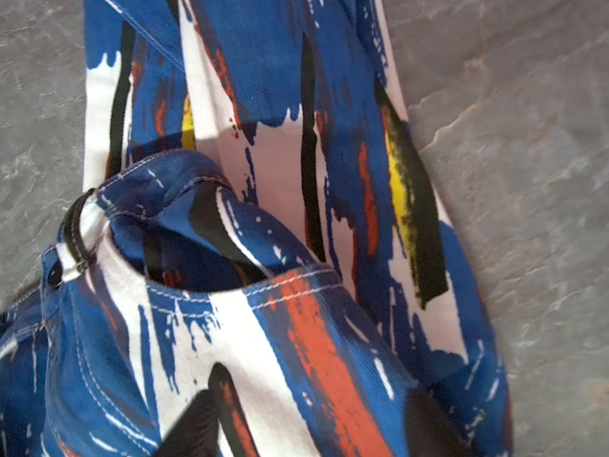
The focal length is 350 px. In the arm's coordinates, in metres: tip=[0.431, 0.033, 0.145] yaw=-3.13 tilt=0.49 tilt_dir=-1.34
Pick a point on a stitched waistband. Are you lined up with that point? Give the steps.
Stitched waistband: at (291, 288)
Going straight down, the gripper lands at: (324, 348)
Gap right in the image ≈ -0.015 m
Gap up in the image ≈ 0.022 m
Image right, in the arm's axes = (cos(yaw), sin(yaw)) = (cos(-3.13), sin(-3.13)) = (-1.000, -0.012)
Image up, in the arm's axes = (-sin(yaw), cos(yaw)) = (0.012, -1.000)
Move = gap right · image right + gap up · image up = -0.015 · (-1.000, -0.012) + 0.022 · (0.012, -1.000) = (0.015, -0.022) m
New position = tip + move = (0.431, 0.033) + (0.015, -0.022) = (0.446, 0.011) m
Distance to move = √(0.015² + (-0.022)²) = 0.027 m
Lined up (within 0.02 m)? 0.027 ≥ 0.02, so no
